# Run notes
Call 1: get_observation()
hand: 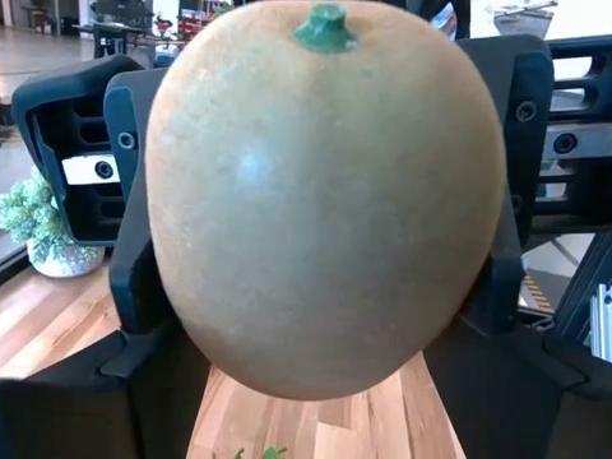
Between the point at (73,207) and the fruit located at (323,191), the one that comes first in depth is the fruit located at (323,191).
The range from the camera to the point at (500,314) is 3 inches.
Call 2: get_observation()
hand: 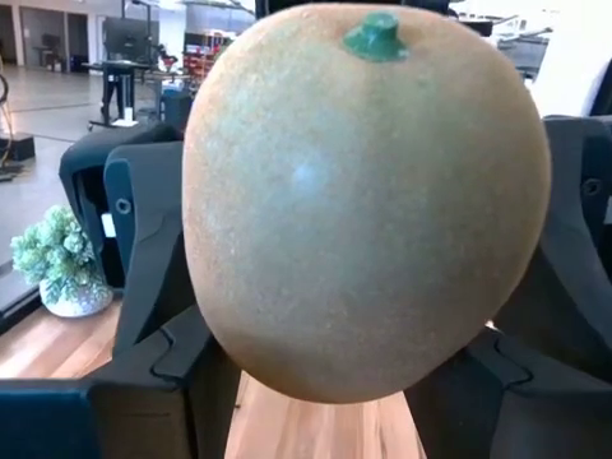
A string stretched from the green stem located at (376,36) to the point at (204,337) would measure 2 inches.
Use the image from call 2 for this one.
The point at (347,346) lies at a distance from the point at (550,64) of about 205 inches.
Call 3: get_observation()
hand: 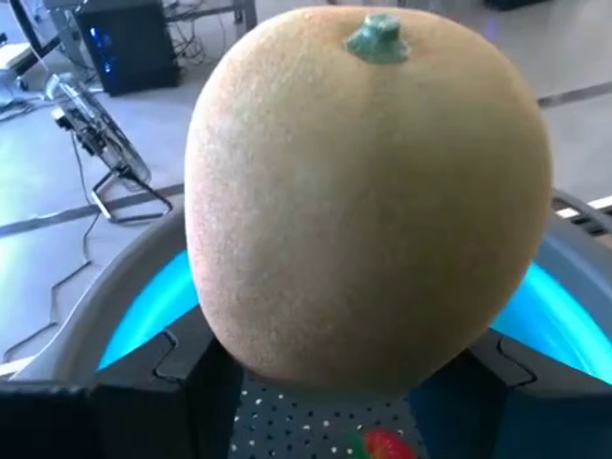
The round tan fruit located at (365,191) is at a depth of 2 inches.
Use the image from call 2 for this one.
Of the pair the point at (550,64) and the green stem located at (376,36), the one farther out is the point at (550,64).
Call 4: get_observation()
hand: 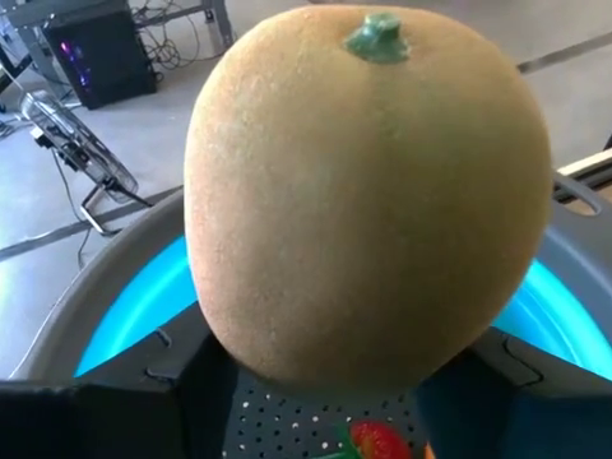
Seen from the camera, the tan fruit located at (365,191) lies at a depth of 2 inches.
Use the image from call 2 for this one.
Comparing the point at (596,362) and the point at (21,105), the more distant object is the point at (21,105).
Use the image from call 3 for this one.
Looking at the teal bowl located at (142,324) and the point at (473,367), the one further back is the teal bowl located at (142,324).
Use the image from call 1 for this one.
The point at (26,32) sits 180 inches from the camera.
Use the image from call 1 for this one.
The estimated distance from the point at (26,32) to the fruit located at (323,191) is 237 inches.
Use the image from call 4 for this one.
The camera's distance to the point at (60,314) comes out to 6 inches.
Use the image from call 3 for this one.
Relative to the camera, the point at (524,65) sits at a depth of 100 inches.
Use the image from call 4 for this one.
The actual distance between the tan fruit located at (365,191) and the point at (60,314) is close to 5 inches.
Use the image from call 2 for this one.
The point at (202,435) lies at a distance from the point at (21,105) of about 233 inches.
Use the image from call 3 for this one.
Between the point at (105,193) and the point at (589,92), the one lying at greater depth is the point at (589,92).
